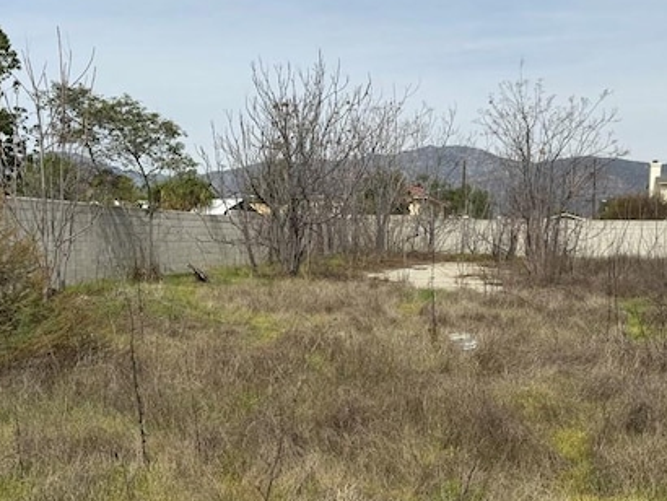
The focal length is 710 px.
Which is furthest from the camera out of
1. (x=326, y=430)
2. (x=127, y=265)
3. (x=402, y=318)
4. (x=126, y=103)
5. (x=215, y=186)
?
(x=126, y=103)

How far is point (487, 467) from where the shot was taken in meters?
4.17

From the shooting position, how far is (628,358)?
22.8 ft

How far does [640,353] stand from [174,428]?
188 inches

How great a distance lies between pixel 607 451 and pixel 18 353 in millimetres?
5043

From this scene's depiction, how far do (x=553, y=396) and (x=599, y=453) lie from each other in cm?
140

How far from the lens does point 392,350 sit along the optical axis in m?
7.41

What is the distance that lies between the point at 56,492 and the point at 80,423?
130 centimetres

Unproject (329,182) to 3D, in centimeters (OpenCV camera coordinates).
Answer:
(-11, -187, 1987)

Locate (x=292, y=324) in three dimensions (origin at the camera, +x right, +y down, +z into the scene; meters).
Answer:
(-0.58, 1.03, 9.88)

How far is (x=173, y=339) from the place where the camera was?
835 cm

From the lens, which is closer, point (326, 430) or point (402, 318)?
point (326, 430)

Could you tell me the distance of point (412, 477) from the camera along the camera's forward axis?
13.0 feet

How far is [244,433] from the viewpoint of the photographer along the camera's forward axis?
15.2ft

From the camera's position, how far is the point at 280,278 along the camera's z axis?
17.1 metres

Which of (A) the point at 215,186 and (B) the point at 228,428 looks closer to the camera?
(B) the point at 228,428

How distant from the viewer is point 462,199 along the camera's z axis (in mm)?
30728

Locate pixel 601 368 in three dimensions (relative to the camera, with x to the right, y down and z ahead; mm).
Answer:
(2463, 1086, 6485)

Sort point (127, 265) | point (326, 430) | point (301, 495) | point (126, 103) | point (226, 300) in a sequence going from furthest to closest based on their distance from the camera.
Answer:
1. point (126, 103)
2. point (127, 265)
3. point (226, 300)
4. point (326, 430)
5. point (301, 495)

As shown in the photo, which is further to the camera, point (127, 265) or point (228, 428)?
point (127, 265)

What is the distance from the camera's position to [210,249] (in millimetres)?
21042

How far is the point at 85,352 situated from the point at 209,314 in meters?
3.89

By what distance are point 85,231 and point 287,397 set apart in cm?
986
